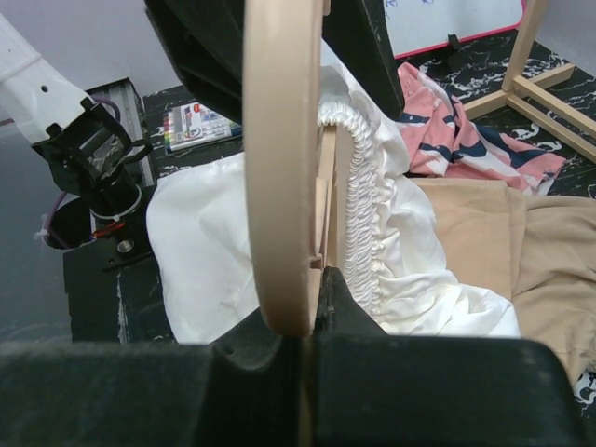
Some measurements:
Taking depth into account, what's the distance between the spot at pixel (x=578, y=56) and the spot at pixel (x=562, y=228)?
The Euclidean distance from the spot at pixel (x=578, y=56) to the spot at pixel (x=562, y=228) measures 45.4 centimeters.
How far apart, point to point, are the spot at pixel (x=494, y=181) and the spot at pixel (x=453, y=174)?
distance from the spot at pixel (x=494, y=181) to the spot at pixel (x=453, y=174) is roughly 6.7 centimeters
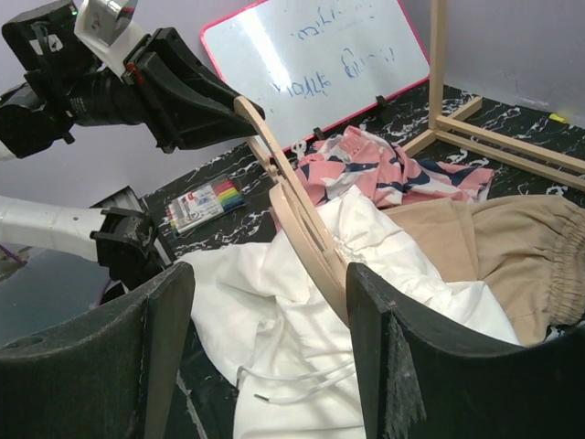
Taking depth into account, what's the distance between the spot at pixel (x=160, y=64) and the spot at pixel (x=119, y=66)?
The Euclidean distance from the spot at pixel (x=160, y=64) to the spot at pixel (x=119, y=66) measures 3.4 centimeters.
How far apart, point to point, are the spot at pixel (x=319, y=31) and the spot at pixel (x=414, y=377)?
distance from the spot at pixel (x=319, y=31) to the spot at pixel (x=414, y=377) is roughly 86.5 centimeters
